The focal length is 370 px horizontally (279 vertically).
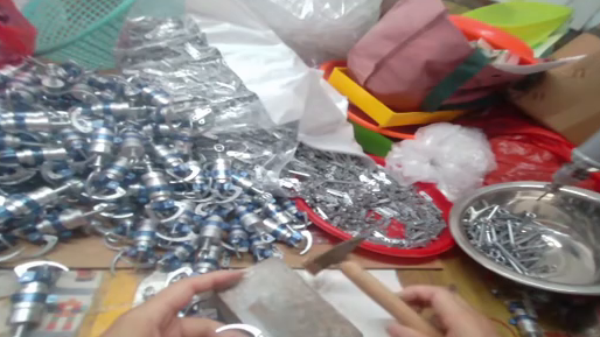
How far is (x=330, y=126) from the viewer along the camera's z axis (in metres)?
0.481

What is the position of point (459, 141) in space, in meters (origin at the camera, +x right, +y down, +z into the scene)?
(0.239, -0.052, 0.537)

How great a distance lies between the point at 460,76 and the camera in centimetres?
45.1

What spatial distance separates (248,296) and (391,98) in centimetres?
40.5

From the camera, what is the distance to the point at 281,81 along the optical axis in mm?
479

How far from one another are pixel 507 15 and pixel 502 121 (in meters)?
0.272

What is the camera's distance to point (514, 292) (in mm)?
399

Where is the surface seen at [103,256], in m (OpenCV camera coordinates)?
(-0.162, 0.098, 0.315)

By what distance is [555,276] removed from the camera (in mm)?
410

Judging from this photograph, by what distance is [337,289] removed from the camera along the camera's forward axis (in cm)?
34.8

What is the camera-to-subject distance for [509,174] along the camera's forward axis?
51.3cm

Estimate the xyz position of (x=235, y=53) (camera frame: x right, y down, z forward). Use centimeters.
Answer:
(-7.4, -18.3, 46.1)

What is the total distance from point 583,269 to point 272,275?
1.259ft

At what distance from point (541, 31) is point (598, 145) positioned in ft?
1.553

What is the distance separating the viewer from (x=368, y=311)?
1.065ft

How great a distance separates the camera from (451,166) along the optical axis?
0.515 meters
